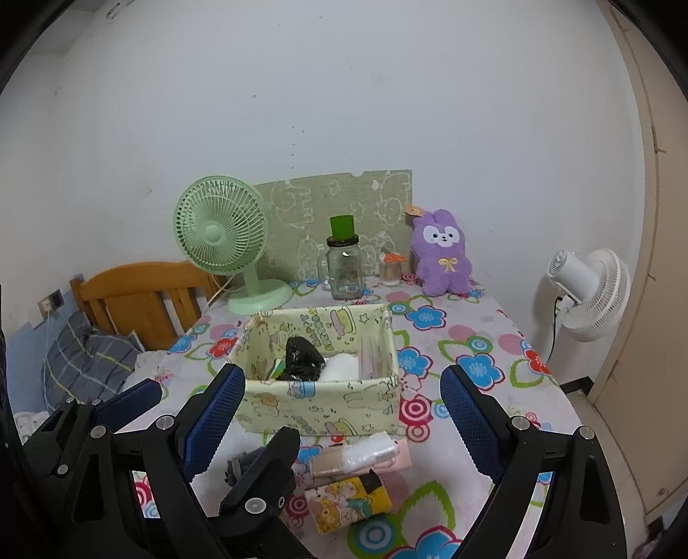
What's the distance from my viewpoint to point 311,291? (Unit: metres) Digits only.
0.667
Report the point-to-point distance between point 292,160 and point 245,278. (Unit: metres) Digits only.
0.320
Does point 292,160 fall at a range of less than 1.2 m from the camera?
yes
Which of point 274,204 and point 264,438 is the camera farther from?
point 274,204
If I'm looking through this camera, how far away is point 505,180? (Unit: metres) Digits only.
0.579
